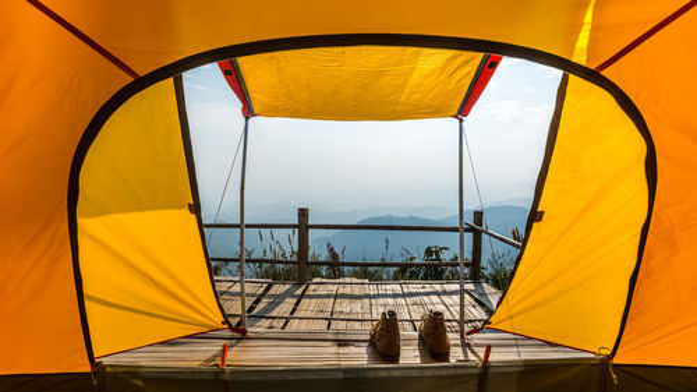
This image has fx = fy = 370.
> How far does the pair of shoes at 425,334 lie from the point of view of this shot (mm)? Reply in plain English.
The camera is 1385 millimeters from the pair of shoes at 425,334.
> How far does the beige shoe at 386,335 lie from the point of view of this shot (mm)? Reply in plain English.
The camera is 1323 millimeters from the beige shoe at 386,335.
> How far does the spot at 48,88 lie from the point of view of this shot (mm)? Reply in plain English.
The camera is 860 millimeters from the spot at 48,88.
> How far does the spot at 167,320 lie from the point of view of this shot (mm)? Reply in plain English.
The camera is 1236 millimeters from the spot at 167,320.
